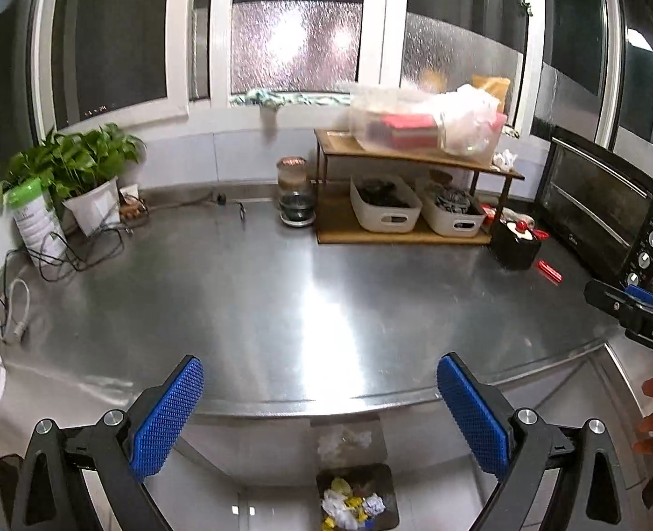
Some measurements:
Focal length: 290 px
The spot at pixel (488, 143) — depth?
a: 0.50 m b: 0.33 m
a
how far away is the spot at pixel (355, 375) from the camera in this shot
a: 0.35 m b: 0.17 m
a
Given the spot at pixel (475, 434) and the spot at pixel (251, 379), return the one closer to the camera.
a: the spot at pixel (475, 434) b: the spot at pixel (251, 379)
a
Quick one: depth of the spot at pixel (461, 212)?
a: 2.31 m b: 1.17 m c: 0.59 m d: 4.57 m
c
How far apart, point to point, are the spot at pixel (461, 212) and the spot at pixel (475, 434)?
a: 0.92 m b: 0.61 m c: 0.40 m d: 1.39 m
b
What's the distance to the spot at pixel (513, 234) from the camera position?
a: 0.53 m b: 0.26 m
a
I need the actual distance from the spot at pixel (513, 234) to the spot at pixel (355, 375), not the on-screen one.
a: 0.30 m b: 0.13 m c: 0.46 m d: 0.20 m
c
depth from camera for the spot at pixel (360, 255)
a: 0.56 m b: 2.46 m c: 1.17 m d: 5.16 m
a
